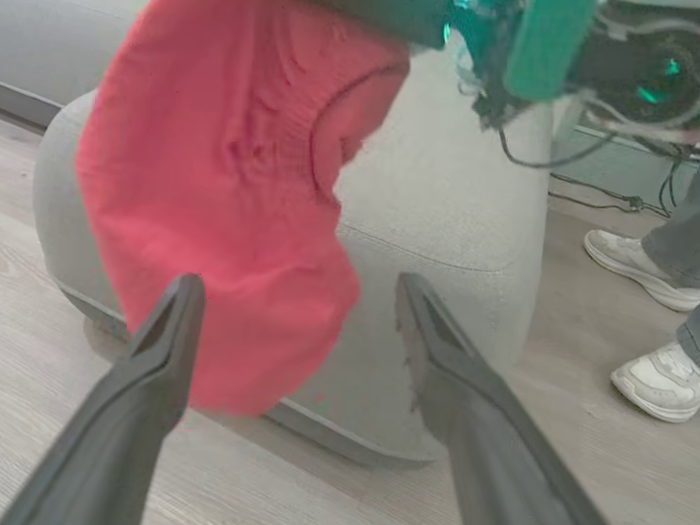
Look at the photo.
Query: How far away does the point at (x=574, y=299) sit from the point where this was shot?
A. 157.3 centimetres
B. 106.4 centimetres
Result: B. 106.4 centimetres
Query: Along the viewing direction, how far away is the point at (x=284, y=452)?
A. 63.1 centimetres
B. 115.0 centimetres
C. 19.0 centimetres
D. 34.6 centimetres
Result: A. 63.1 centimetres
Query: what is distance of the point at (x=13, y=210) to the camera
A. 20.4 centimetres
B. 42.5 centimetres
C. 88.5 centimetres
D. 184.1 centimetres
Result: C. 88.5 centimetres
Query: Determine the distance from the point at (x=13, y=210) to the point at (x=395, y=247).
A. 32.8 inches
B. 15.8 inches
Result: A. 32.8 inches
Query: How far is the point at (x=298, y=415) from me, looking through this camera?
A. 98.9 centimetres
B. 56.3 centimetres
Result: B. 56.3 centimetres
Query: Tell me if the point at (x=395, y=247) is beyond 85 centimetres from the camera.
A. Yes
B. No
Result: B. No
